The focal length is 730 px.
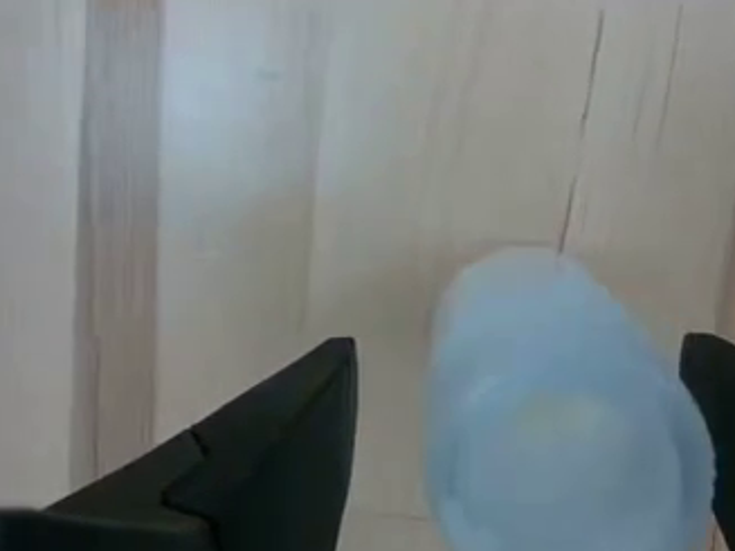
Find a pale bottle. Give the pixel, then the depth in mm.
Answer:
(560, 428), 79 mm

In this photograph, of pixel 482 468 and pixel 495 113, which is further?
pixel 495 113

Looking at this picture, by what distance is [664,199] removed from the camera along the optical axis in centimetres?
12.8

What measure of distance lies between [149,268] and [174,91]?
33 millimetres

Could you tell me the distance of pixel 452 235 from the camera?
0.134m

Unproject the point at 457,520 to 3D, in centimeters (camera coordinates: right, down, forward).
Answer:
(1.0, 2.7, 8.2)

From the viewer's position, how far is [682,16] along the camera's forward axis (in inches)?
4.77

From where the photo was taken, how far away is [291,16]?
12.9 cm

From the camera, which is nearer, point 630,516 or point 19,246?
point 630,516

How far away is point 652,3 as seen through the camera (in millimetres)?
121

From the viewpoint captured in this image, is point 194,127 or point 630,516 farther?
point 194,127

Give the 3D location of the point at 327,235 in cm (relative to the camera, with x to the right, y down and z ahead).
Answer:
(-0.7, -0.8, 13.7)

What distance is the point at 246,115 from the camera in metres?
0.134

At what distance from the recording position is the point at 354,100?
0.430ft

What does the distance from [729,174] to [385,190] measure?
0.207ft

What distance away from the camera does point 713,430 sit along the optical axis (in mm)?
90

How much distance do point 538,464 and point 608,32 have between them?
81 mm

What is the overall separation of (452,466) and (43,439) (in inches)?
3.97
